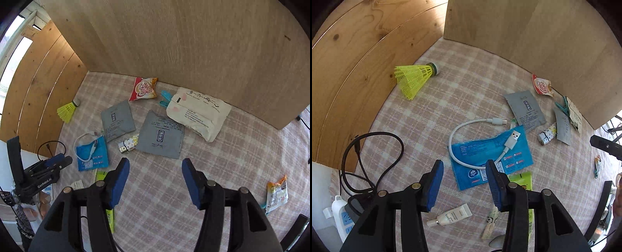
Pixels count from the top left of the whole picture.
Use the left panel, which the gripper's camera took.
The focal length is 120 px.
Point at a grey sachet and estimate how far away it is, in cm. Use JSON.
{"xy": [160, 136], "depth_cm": 18.9}
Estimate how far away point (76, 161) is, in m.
0.245
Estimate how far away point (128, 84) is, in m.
0.244
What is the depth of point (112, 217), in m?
0.178
